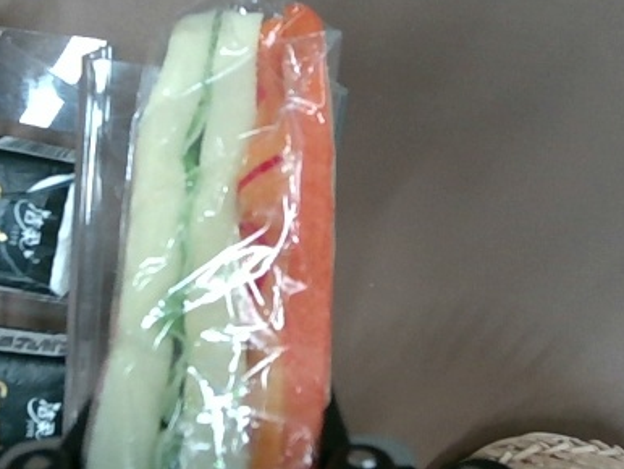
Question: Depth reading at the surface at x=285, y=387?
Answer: 5.0 in.

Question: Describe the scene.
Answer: A sandwich-like food with pale green and orange-red layers stands in clear plastic wrap in front of a plain brown surface. Black packets with white writing sit behind clear plastic on the left. Part of a woven object shows at the bottom right.

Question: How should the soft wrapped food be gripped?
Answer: Hold it gently by its sides with light force so it isn't squashed.

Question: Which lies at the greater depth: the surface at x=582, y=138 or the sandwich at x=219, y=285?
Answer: The surface at x=582, y=138.

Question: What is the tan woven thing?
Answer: It looks like the edge of a wicker item, perhaps a basket.

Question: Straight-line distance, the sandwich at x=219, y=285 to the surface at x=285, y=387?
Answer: 1.0 in.

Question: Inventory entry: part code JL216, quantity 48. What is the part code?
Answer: JL216

